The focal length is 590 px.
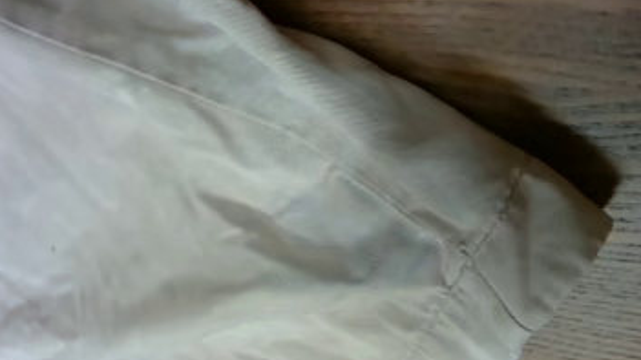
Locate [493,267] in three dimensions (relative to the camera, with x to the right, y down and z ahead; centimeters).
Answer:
(4.9, 2.5, 16.4)

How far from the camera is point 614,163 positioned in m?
0.136

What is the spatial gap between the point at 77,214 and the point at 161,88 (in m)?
0.092

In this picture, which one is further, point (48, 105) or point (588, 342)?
point (48, 105)

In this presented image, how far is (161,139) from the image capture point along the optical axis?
0.203 m

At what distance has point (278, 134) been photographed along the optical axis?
0.583ft

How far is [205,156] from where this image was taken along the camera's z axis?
0.197m

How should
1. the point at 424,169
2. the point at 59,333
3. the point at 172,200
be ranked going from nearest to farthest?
the point at 424,169 → the point at 172,200 → the point at 59,333

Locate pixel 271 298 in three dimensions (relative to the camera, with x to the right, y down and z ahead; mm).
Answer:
(-17, 42, 211)

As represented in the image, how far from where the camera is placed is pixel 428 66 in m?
0.148

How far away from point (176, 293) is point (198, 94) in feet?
0.309

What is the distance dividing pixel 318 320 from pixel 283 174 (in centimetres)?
5.8

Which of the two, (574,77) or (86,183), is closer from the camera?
(574,77)

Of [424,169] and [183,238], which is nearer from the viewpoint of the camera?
[424,169]

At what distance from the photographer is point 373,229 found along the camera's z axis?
0.181 metres

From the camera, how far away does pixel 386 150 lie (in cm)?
16.5

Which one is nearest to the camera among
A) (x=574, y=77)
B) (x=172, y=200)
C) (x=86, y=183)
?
(x=574, y=77)

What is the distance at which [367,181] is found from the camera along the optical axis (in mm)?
172

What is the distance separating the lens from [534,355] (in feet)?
0.586

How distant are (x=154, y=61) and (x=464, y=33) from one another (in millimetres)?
97

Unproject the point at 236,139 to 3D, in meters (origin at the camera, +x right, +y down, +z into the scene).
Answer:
(-0.025, -0.012, 0.187)

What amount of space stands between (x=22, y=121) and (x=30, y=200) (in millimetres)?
43

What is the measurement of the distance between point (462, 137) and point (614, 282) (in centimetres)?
5.7
